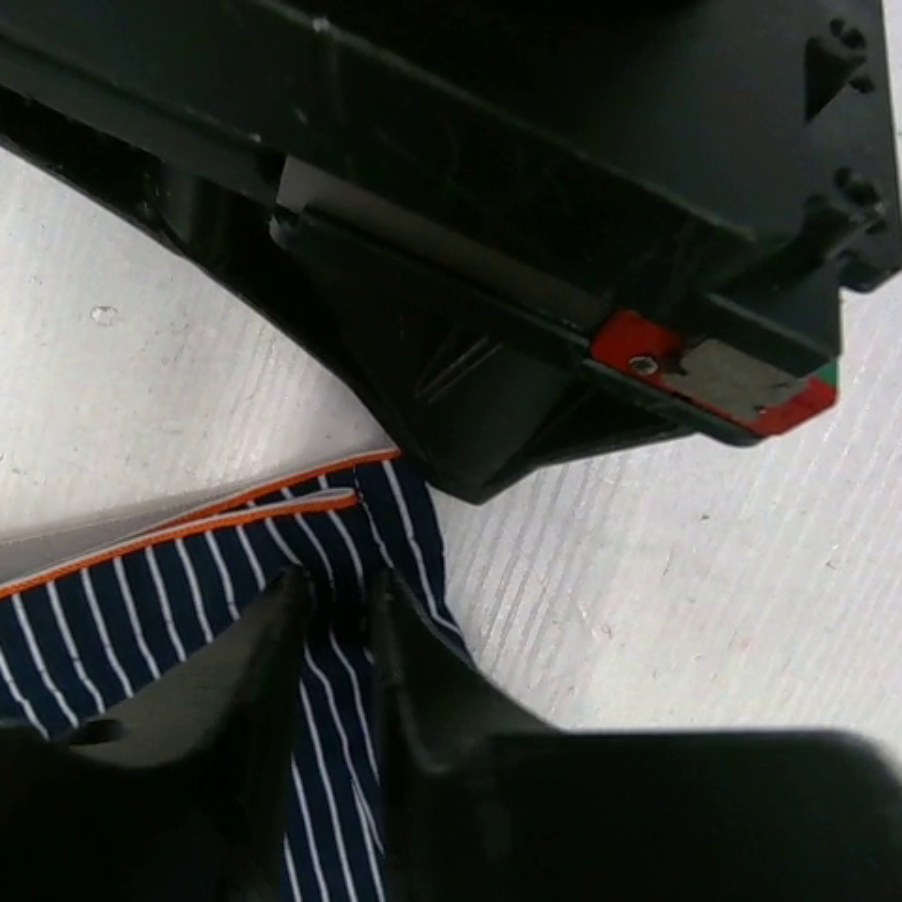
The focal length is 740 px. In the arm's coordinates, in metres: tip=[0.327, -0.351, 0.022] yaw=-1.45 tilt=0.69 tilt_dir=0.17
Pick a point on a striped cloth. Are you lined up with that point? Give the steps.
Striped cloth: at (42, 649)
Spot straight below the gripper: (343, 572)
Gap right in the image ~ -0.061 m
Gap up in the image ~ -0.016 m
Image right, in the arm's axes = (cos(yaw), sin(yaw)) = (cos(-1.45), sin(-1.45)) = (0.121, -0.993)
Image up, in the arm's axes = (-sin(yaw), cos(yaw)) = (0.993, 0.121)
Move = gap right * image right + gap up * image up = -0.061 * (0.121, -0.993) + (-0.016) * (0.993, 0.121) = (-0.023, 0.059) m
New position = tip + move = (0.327, -0.351) + (-0.023, 0.059) = (0.304, -0.292) m
Distance to move = sqrt((-0.023)**2 + 0.059**2) = 0.063 m
Lined up (within 0.02 m)? 0.063 >= 0.02, so no
